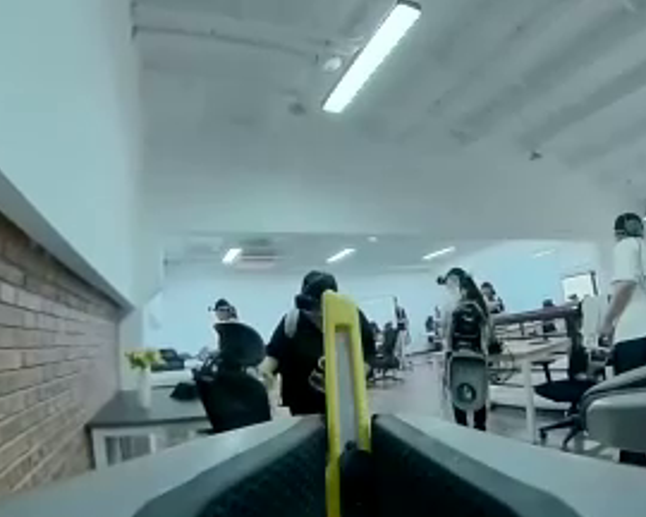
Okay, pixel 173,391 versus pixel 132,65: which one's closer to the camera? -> Pixel 132,65.
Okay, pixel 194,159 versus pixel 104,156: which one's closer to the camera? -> Pixel 104,156.
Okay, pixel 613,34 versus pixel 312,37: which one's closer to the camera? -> Pixel 312,37.
